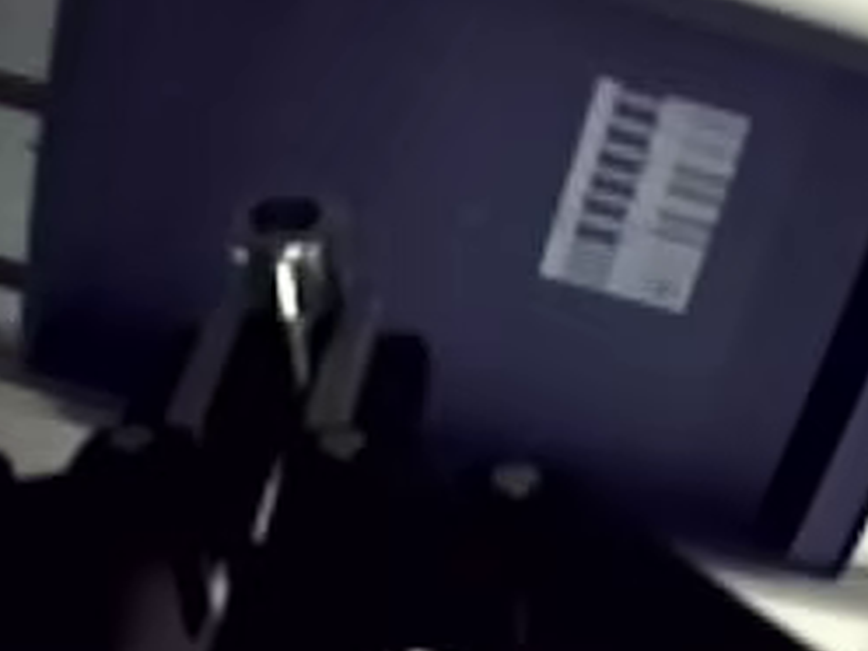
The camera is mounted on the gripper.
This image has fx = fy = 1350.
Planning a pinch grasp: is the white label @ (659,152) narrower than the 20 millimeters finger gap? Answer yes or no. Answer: no
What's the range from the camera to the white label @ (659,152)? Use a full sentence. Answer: In this image, the depth of the white label @ (659,152) is roughly 30.4 centimeters.
